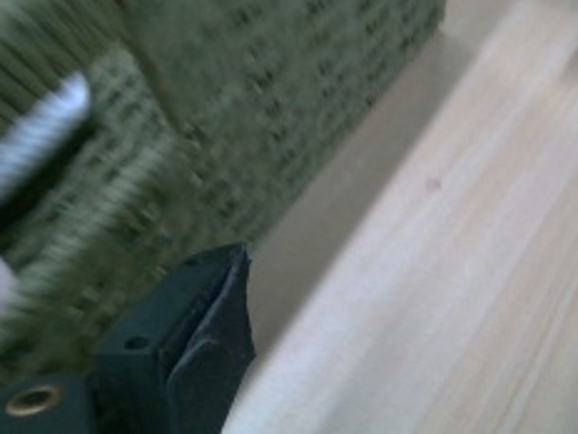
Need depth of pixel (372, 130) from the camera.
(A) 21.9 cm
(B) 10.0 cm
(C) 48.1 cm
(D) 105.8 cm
(A)
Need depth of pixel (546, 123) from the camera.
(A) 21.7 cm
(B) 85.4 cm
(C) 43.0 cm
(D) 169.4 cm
(A)
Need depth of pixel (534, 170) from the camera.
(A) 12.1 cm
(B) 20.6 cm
(B)
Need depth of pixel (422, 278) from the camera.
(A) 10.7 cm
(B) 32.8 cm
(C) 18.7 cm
(C)
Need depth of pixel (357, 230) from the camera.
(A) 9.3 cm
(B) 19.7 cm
(B)
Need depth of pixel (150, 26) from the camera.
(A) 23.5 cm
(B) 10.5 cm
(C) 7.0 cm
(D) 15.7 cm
(B)
